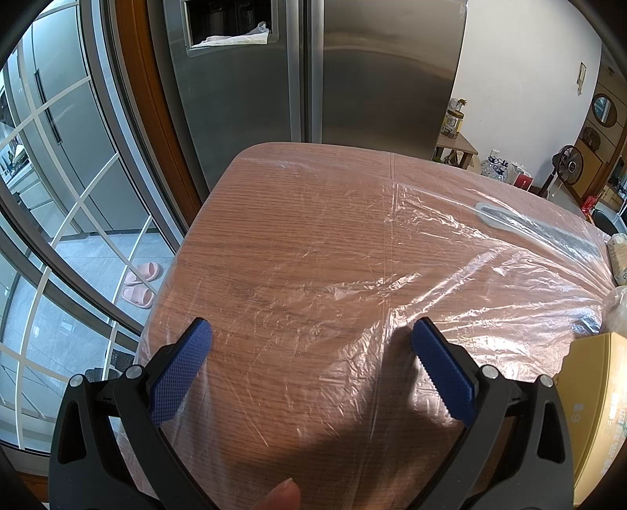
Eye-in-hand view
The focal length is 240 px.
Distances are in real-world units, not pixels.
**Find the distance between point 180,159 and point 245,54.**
Around 20.0 inches

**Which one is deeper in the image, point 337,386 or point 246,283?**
Point 246,283

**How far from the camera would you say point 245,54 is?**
Around 18.5 inches

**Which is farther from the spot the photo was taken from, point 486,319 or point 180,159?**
Point 180,159

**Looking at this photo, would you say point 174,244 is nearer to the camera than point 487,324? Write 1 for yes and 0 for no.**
0

